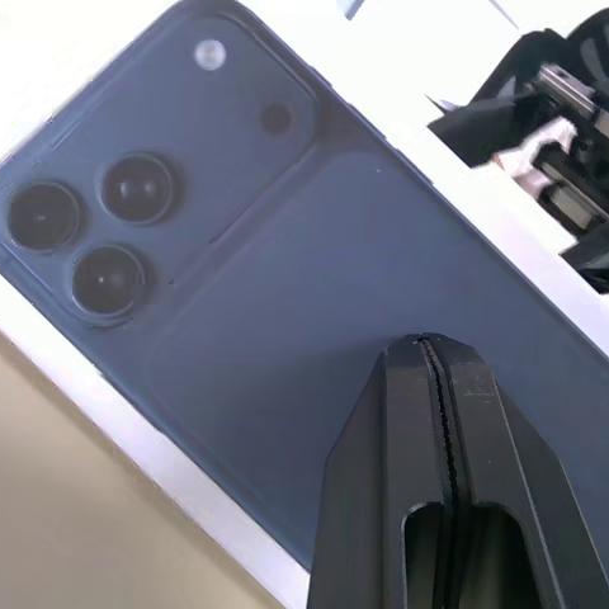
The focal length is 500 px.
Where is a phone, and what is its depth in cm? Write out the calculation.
Position in the image: (212, 225)
Endpoints: (217, 482), (470, 226)
Size in the image = √((470 - 217)² + (482 - 226)²) = 360 px
Physical size ≈ 7.6 cm
Depth = focal length · physical size / size in the image = 500 · 7.6 / 360 = 10.6 cm
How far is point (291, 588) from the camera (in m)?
0.108
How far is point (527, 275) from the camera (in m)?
0.105
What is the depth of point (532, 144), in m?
0.214
